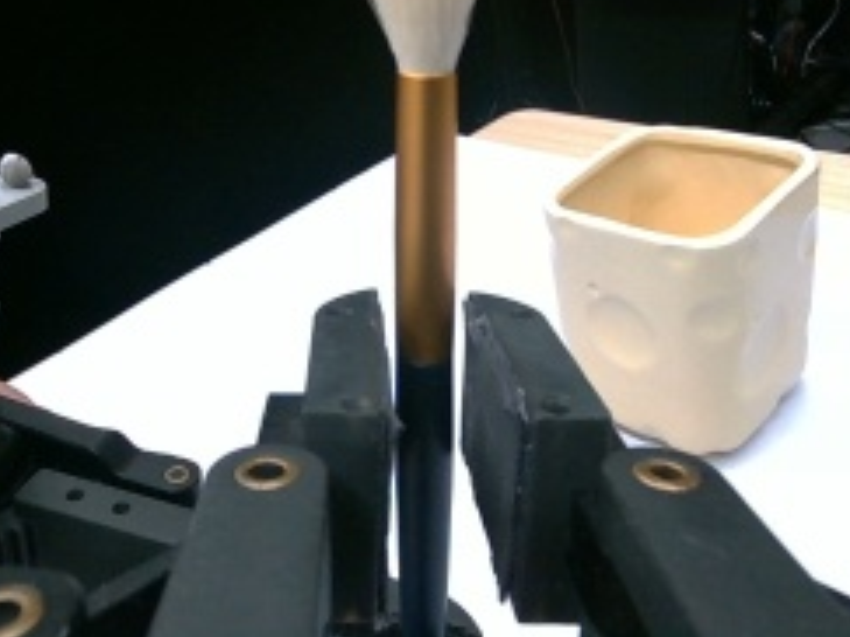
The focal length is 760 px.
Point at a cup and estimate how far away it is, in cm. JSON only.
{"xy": [683, 369], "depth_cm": 28.4}
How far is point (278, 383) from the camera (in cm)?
43.8
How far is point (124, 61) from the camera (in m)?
1.17
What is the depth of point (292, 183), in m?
1.45
